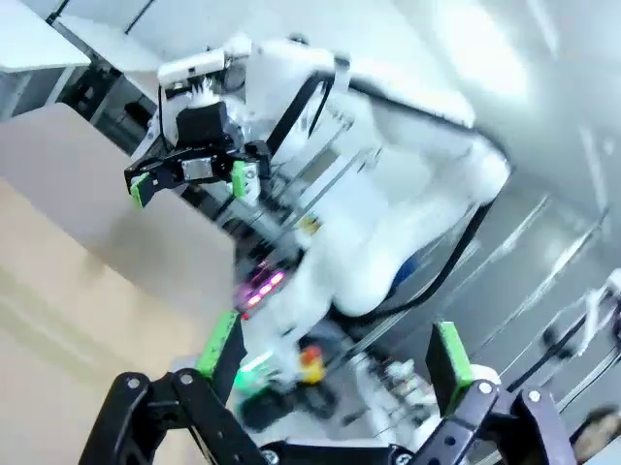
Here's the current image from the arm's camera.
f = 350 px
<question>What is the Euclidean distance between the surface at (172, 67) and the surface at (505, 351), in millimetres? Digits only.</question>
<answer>2970</answer>
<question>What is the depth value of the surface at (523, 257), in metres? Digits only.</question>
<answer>2.81</answer>
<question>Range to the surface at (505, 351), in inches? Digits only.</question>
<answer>97</answer>
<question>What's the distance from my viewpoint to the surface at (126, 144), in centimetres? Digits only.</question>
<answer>249</answer>
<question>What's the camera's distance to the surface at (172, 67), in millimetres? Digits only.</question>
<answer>343</answer>
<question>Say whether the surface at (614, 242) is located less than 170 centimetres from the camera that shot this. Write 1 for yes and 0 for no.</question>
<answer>0</answer>
